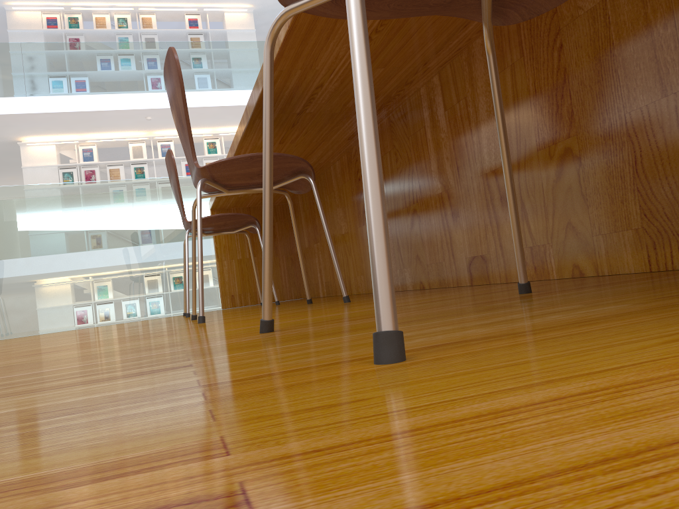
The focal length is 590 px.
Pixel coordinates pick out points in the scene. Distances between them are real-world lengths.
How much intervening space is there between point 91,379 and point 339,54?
3.47 feet

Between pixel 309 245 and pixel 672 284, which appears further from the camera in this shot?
pixel 309 245

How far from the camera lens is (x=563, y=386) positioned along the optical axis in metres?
0.20

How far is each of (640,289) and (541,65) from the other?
2.21 ft

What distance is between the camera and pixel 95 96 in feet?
25.5

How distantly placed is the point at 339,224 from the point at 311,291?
2.32 ft

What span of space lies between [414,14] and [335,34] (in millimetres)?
522

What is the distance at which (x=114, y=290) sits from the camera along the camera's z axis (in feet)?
10.2

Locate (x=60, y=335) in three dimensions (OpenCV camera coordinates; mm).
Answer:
(-975, 284, 2056)

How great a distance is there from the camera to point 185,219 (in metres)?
2.44

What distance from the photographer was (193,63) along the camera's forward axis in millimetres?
8273

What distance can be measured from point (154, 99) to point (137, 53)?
2.36 ft

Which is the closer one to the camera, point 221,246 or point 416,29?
point 416,29

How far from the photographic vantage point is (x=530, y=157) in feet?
3.93

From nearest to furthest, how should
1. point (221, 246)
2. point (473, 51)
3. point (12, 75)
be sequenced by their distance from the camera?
point (473, 51) < point (221, 246) < point (12, 75)

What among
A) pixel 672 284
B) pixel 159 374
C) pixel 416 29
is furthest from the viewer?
pixel 416 29

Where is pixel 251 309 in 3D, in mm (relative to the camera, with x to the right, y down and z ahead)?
(-338, 210, 2262)

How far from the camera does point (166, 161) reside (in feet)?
8.10

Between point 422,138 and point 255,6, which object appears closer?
point 422,138

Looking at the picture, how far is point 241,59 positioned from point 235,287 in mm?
6056

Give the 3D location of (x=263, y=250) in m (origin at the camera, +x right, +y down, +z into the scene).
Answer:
(-0.09, 0.00, 0.69)

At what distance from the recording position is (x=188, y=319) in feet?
6.52

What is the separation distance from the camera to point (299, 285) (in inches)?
133
